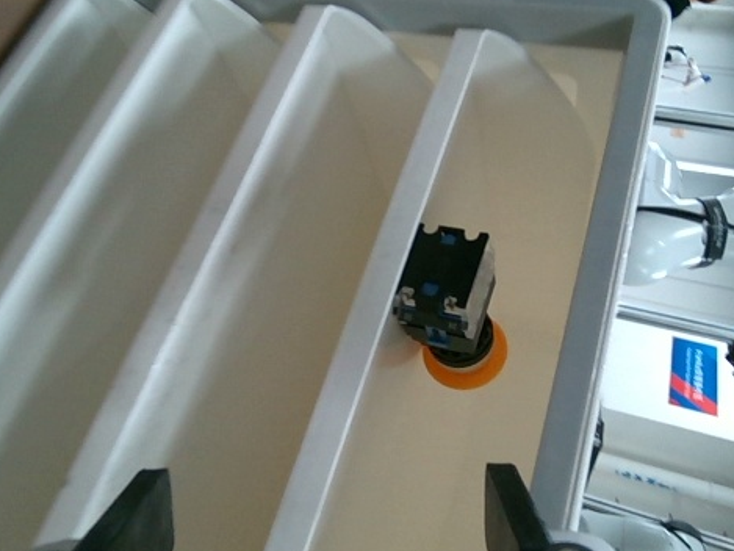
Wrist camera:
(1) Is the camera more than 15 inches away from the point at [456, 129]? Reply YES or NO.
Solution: NO.
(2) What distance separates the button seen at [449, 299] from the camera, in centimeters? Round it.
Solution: Approx. 22 centimeters.
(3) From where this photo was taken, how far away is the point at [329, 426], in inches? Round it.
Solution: Approx. 7 inches.
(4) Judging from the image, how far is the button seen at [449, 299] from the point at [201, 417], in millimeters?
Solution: Approx. 100 millimeters.
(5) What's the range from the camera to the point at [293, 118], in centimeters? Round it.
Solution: Approx. 24 centimeters.
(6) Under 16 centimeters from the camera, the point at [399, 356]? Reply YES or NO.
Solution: NO.
